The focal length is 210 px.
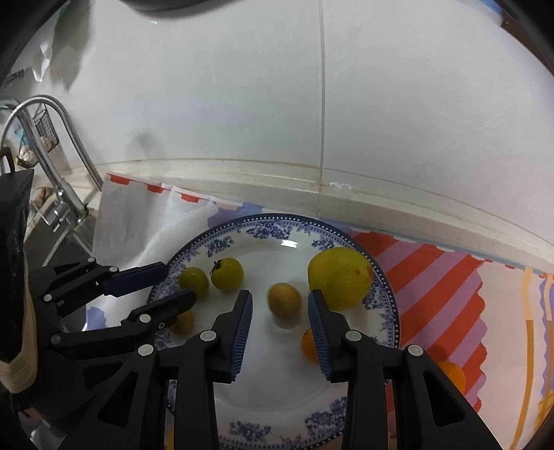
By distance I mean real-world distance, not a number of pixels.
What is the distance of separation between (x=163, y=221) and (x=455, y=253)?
1.138 feet

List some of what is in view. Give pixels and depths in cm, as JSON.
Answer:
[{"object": "plate", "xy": [387, 305], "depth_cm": 15.2}]

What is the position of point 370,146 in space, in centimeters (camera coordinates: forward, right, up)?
(15.7, 7.6, 7.7)

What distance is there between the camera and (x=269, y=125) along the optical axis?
0.172 metres

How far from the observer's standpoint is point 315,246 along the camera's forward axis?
0.199 metres

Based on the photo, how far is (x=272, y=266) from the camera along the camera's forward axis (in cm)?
19.5

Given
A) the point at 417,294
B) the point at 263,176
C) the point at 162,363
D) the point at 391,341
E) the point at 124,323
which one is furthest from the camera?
the point at 263,176

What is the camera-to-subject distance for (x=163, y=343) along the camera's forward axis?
0.477ft

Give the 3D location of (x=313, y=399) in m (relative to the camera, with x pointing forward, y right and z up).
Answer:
(0.119, 0.023, -0.115)

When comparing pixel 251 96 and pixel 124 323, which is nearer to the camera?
pixel 124 323

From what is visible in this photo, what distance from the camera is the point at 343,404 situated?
110 mm

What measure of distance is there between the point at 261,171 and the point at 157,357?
0.193 m

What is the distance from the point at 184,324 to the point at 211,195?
0.507 ft

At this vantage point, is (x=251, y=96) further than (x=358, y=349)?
Yes

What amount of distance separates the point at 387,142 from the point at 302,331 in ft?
0.553

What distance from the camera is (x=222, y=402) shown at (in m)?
0.120

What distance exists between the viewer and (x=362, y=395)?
0.044 m

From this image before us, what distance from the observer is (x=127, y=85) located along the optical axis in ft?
0.513
